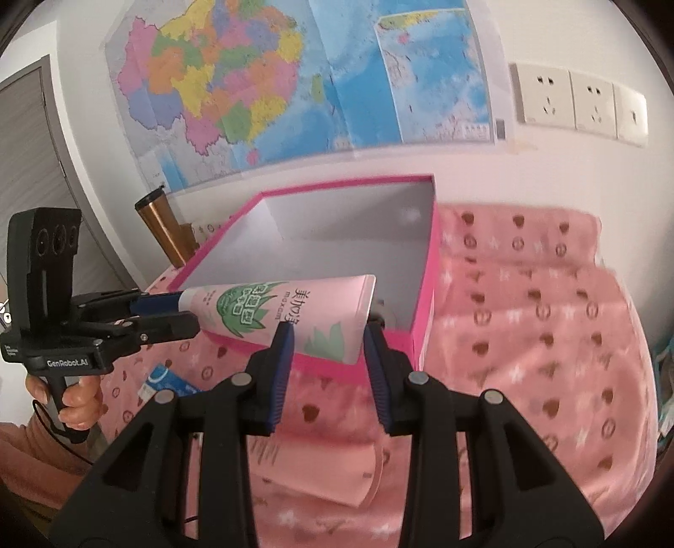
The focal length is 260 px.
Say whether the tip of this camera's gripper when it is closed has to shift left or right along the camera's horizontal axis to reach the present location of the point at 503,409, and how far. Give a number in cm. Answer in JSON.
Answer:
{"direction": "right", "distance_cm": 5.1}

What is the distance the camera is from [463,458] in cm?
14.3

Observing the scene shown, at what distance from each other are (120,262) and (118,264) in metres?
0.016

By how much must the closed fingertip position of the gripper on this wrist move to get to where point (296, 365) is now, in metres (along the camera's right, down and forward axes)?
(-0.033, 0.069, 0.129)

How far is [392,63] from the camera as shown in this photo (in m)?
0.254

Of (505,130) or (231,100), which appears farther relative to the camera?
(231,100)

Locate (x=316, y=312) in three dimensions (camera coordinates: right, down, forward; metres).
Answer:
(-0.005, 0.023, 0.125)

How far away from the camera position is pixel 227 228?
372mm

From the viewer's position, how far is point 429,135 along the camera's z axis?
0.300m

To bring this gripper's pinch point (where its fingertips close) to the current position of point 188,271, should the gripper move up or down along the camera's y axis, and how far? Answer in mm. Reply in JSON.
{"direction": "up", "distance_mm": 28}

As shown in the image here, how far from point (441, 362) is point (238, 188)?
1.591 feet

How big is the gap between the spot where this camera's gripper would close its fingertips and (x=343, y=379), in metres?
0.128

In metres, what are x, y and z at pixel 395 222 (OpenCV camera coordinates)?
(0.101, -0.063, 0.370)

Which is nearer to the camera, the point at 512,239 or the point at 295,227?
the point at 512,239

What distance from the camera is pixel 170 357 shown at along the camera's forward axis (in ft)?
1.072

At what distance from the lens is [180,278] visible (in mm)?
298

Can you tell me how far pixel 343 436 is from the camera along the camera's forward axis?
0.195 metres

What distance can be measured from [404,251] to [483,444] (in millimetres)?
330

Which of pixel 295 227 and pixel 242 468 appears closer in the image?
pixel 242 468

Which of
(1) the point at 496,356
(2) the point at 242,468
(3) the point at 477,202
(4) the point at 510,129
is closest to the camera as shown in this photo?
(2) the point at 242,468

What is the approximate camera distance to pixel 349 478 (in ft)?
0.505

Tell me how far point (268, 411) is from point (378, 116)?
0.360 metres

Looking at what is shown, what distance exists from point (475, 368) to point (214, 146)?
0.568m

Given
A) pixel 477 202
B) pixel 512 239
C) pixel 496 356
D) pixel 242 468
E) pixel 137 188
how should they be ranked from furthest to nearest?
1. pixel 137 188
2. pixel 477 202
3. pixel 512 239
4. pixel 496 356
5. pixel 242 468

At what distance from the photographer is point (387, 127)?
31.7cm

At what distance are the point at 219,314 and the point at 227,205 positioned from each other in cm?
46.5

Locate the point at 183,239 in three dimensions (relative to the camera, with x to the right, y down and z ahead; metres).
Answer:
(-0.347, -0.062, 0.561)
